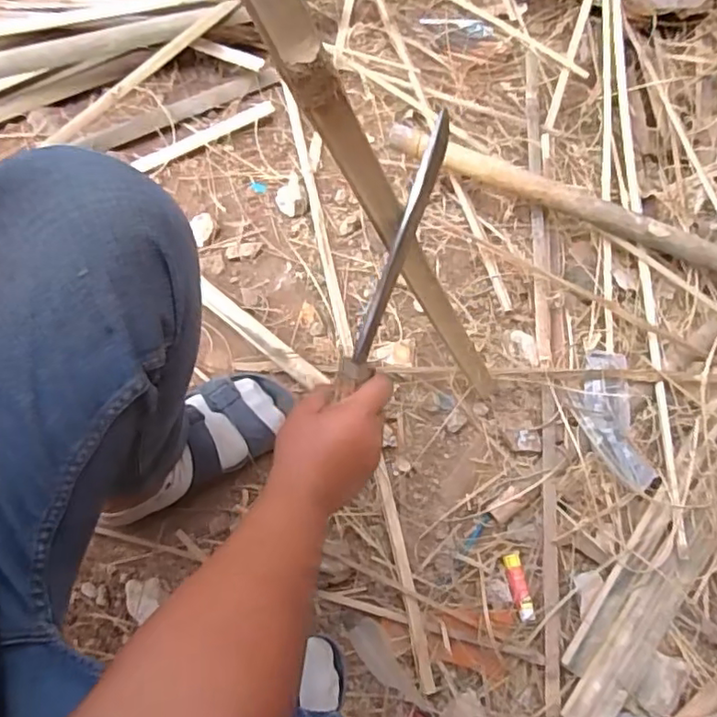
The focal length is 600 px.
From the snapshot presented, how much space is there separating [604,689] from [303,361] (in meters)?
0.507

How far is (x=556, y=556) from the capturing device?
2.397 ft

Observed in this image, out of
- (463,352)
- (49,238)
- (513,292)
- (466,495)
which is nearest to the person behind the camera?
(49,238)

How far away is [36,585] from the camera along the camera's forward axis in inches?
15.94

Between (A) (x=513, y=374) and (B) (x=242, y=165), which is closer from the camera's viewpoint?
(A) (x=513, y=374)

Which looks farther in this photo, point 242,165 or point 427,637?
point 242,165

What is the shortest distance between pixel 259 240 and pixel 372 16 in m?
0.464

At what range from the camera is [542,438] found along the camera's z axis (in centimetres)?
76.4

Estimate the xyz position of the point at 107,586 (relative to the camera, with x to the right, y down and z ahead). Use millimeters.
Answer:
(-287, 261, 686)

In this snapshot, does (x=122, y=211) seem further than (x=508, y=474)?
No

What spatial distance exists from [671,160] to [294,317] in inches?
24.10

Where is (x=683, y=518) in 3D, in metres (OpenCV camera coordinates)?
(0.390, 0.192, 0.720)

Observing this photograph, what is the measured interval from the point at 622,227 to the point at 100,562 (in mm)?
782

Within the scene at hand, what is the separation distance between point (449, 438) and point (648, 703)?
0.361 m

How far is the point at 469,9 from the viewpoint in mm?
1001

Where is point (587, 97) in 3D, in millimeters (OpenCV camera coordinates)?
(353, -401, 924)

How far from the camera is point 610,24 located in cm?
92.3

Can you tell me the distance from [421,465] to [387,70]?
0.609 meters

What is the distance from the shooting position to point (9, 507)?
379mm

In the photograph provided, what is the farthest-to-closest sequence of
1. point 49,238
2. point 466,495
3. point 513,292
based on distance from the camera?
point 513,292 → point 466,495 → point 49,238

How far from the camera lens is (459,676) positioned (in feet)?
2.239

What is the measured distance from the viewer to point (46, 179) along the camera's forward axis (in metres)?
0.357

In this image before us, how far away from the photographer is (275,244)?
0.857 metres
